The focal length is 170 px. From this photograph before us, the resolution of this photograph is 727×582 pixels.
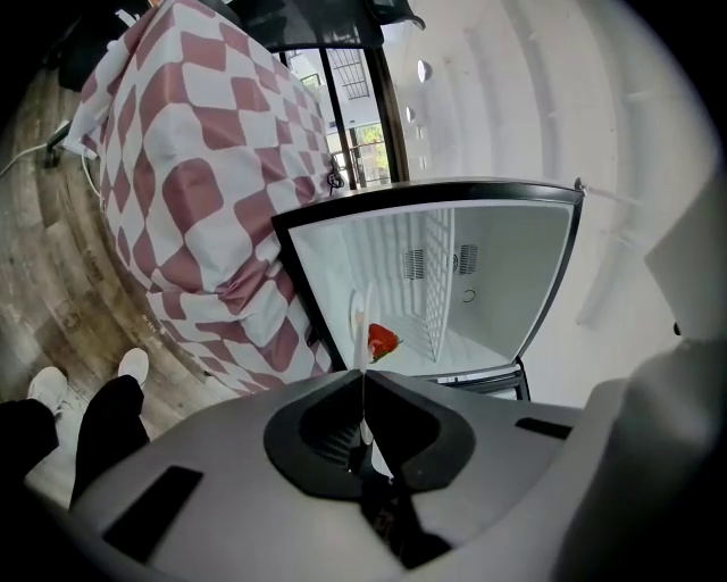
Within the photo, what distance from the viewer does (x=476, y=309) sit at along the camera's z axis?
476 mm

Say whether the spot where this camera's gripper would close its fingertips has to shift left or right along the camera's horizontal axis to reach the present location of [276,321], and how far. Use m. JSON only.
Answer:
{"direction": "left", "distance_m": 0.134}

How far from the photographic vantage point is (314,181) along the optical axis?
386 mm

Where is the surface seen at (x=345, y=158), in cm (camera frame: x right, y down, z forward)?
(-7.3, -56.5, 62.9)

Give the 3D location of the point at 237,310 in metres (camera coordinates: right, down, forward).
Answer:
(-0.147, 0.025, 0.176)

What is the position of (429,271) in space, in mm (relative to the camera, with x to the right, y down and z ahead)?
(154, -43, 378)

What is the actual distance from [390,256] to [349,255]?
0.349 feet

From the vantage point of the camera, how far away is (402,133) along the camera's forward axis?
0.52 m

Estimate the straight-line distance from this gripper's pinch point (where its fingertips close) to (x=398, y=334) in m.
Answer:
0.39

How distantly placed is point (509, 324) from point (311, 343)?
0.45 m

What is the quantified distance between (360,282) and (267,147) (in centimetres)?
38.0

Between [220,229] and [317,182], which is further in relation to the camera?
[317,182]

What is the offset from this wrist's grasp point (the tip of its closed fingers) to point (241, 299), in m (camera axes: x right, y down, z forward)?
(-0.151, -0.042, 0.068)

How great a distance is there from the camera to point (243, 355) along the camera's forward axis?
22.8 cm

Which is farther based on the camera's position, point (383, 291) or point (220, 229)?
point (383, 291)

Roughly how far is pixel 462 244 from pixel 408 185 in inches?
11.90

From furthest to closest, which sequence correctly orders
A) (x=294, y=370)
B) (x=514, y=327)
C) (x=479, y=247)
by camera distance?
1. (x=479, y=247)
2. (x=514, y=327)
3. (x=294, y=370)

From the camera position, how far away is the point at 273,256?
0.742ft

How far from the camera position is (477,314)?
18.25 inches

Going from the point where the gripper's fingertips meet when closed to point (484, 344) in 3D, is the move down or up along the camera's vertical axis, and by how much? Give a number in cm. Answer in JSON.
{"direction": "down", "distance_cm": 9.2}

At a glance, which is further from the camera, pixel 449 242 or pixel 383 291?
pixel 383 291

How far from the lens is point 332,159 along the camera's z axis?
0.54m

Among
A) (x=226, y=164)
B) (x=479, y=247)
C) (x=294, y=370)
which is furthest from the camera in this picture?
(x=479, y=247)

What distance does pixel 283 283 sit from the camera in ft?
0.83

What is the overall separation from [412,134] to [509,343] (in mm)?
791

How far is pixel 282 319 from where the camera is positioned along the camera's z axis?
24.5 centimetres

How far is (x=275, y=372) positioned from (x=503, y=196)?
39.4cm
